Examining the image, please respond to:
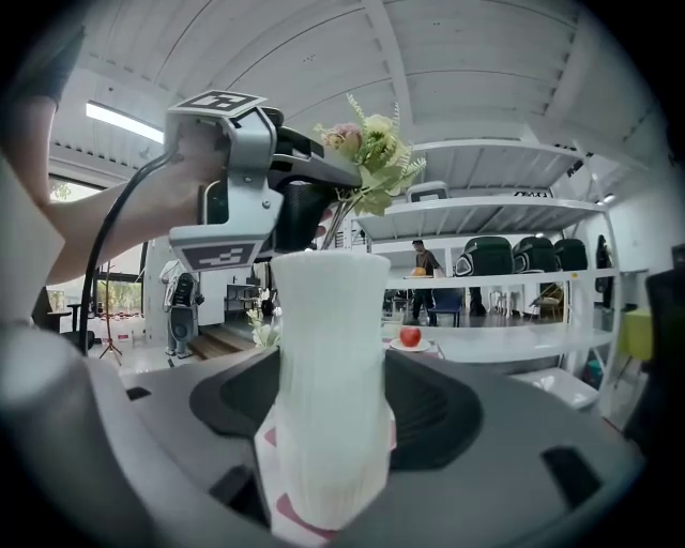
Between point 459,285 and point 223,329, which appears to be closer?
point 459,285

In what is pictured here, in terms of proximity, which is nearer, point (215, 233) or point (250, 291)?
point (215, 233)

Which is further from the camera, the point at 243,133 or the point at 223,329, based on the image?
the point at 223,329

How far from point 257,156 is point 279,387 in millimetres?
147

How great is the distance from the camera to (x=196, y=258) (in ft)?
0.278

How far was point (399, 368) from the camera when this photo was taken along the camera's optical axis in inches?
2.99

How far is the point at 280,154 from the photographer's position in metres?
0.110

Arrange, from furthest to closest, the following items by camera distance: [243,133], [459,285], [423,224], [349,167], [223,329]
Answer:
[223,329] > [423,224] > [459,285] > [349,167] > [243,133]

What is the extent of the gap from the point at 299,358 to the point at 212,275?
3392 millimetres

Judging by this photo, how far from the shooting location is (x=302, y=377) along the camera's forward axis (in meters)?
0.079

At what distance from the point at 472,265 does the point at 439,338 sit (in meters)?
0.514

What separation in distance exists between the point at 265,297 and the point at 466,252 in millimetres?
4324

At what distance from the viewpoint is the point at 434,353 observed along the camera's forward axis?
0.457 m

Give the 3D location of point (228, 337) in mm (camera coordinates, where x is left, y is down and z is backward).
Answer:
(1631, 1004, -2142)

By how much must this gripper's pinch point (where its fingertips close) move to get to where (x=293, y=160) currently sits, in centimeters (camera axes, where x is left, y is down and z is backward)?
(2.6, -14.6, -1.0)

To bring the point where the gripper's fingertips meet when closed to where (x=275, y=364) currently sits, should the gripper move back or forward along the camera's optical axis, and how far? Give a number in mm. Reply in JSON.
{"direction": "back", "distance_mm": 22}

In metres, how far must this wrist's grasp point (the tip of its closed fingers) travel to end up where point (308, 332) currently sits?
0.035

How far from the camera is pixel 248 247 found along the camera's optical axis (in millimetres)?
97

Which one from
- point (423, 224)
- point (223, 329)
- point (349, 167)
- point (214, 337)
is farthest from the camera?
point (223, 329)

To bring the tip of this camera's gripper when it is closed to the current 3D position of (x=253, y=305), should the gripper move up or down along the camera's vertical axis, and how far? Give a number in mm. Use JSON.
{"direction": "down", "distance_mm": 759}

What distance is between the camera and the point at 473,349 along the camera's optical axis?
705mm

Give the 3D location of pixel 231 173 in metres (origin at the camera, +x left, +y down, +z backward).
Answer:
(0.063, -0.061, -0.080)

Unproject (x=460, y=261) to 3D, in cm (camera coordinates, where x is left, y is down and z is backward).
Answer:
(-80.0, -7.0, -87.1)

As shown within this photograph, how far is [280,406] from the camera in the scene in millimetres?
84

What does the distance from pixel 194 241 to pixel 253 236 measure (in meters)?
0.033

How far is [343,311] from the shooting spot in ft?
0.256

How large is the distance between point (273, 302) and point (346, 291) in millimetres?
4488
